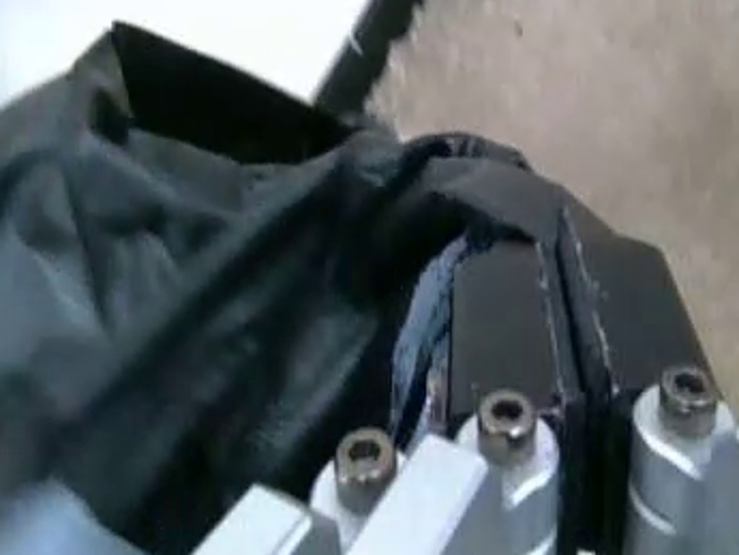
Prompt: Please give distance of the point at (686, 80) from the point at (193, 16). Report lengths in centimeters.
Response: 38.6 centimeters

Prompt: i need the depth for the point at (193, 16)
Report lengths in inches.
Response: 22.4 inches

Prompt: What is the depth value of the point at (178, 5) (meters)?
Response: 0.559 meters

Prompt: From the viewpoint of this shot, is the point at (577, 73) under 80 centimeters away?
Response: yes

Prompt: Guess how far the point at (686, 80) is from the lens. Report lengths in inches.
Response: 19.2 inches

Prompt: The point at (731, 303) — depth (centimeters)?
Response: 44.6 centimeters

